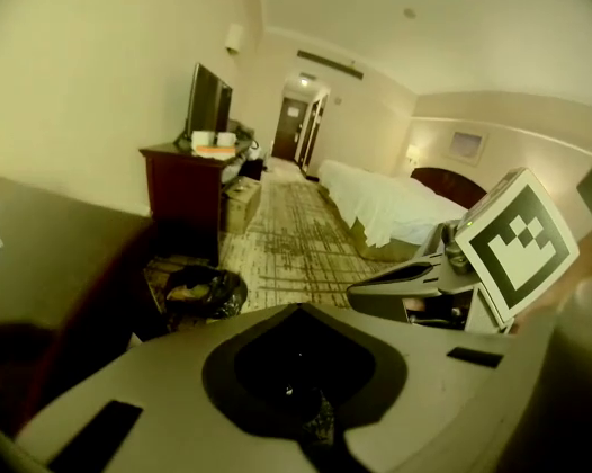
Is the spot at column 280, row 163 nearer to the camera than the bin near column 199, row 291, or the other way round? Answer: The bin near column 199, row 291, I think.
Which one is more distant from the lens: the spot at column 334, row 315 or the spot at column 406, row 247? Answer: The spot at column 406, row 247 is more distant.
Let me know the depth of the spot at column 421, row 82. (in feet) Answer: Estimated at 8 feet.
